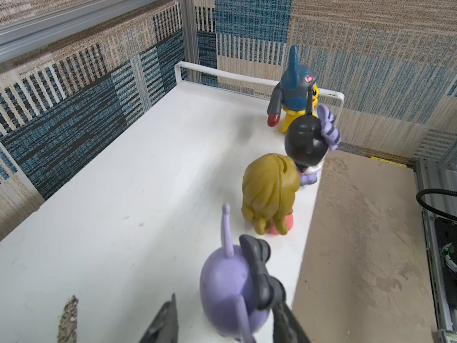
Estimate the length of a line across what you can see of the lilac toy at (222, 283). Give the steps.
True size ≈ 2.3 cm
Endpoints: (200, 292), (251, 273)
Size in the image = sqrt((251 - 200)^2 + (292 - 273)^2) = 54 px
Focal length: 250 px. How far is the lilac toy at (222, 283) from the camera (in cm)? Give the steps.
Distance = focal length * true size / size in the image = 250 * 2.3 / 54 = 10.6 cm
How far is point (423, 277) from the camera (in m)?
0.499
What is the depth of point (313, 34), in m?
0.645
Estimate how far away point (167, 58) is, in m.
0.739
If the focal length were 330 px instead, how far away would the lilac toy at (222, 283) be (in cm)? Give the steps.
Distance = focal length * true size / size in the image = 330 * 2.3 / 54 = 14.1 cm
